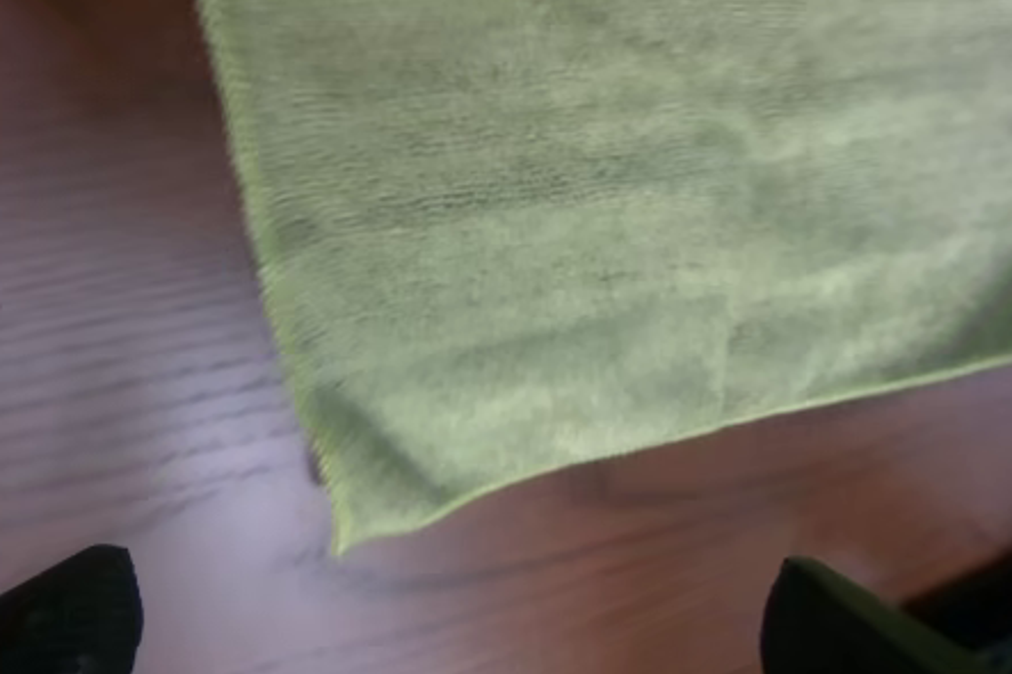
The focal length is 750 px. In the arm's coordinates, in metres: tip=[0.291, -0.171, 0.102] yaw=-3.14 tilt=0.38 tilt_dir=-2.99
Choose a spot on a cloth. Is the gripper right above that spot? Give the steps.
Cloth: at (661, 156)
Spot straight below the gripper: (283, 297)
Offset right in the picture ≈ 0.111 m
Offset up in the picture ≈ 0.031 m
Picture right, in the arm's axes = (cos(yaw), sin(yaw)) = (cos(-3.14), sin(-3.14)) = (-1.000, -0.002)
Picture up, in the arm's axes = (-sin(yaw), cos(yaw)) = (0.002, -1.000)
Move = offset right × picture right + offset up × picture up = 0.111 × (-1.000, -0.002) + 0.031 × (0.002, -1.000) = (-0.111, -0.031) m
Target = tip + move = (0.291, -0.171) + (-0.111, -0.031) = (0.180, -0.202) m
Length of the move = √((-0.111)² + (-0.031)²) = 0.115 m
Lined up (within 0.02 m)? 0.115 ≥ 0.02, so no
